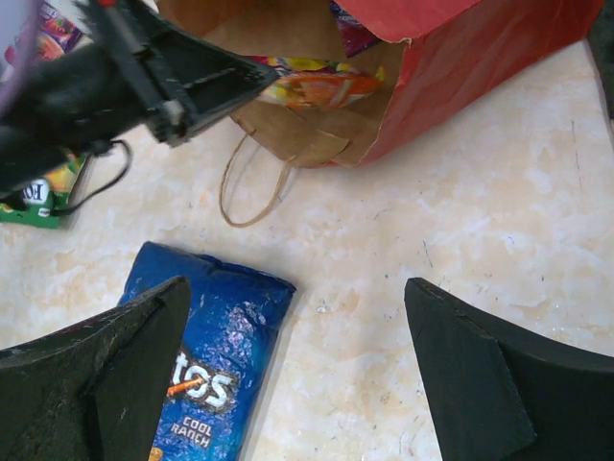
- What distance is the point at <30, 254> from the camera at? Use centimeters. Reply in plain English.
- Roughly 46.7 centimetres from the viewpoint.
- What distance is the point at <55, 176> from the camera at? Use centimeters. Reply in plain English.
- Roughly 45.5 centimetres from the viewpoint.
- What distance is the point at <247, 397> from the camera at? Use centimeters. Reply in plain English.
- Roughly 30.4 centimetres from the viewpoint.
